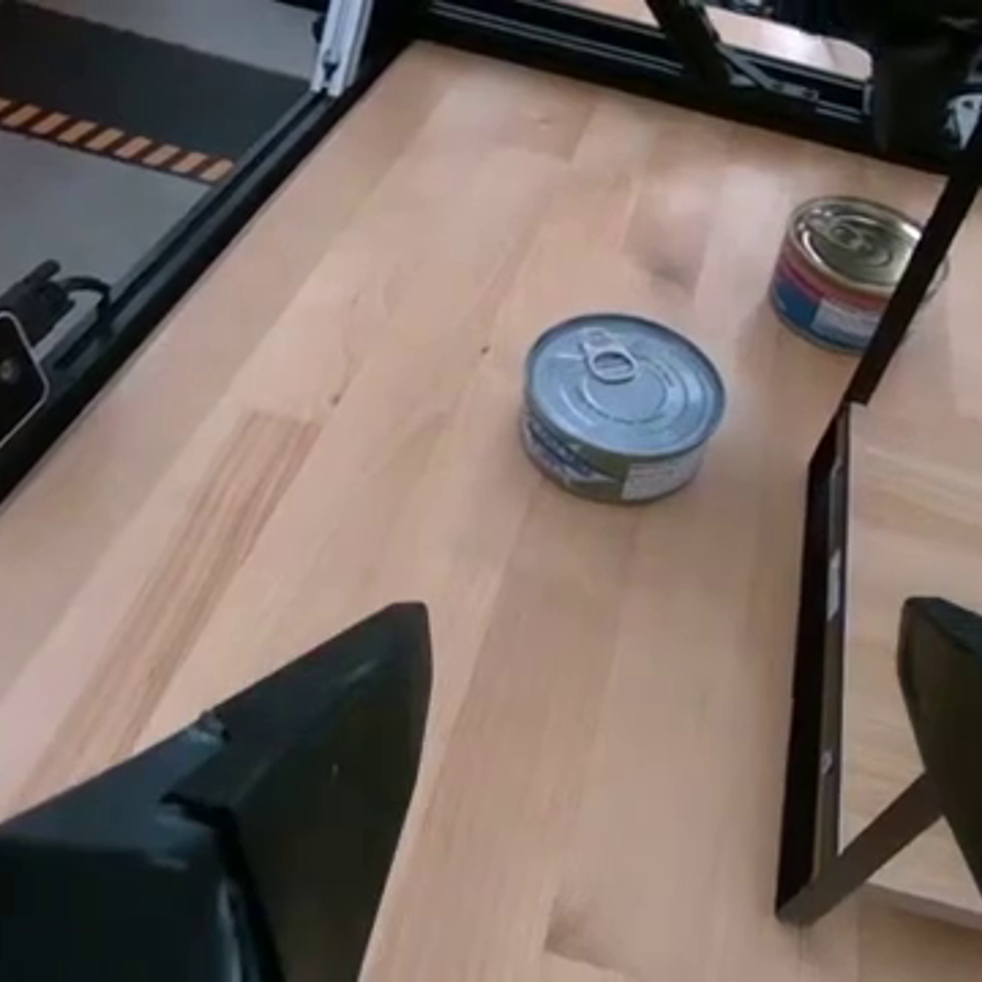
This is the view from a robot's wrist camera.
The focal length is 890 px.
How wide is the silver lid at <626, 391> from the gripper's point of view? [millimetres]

83

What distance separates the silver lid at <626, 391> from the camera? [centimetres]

37.2

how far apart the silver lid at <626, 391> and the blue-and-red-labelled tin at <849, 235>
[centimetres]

17.4

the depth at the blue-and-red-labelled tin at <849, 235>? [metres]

0.459

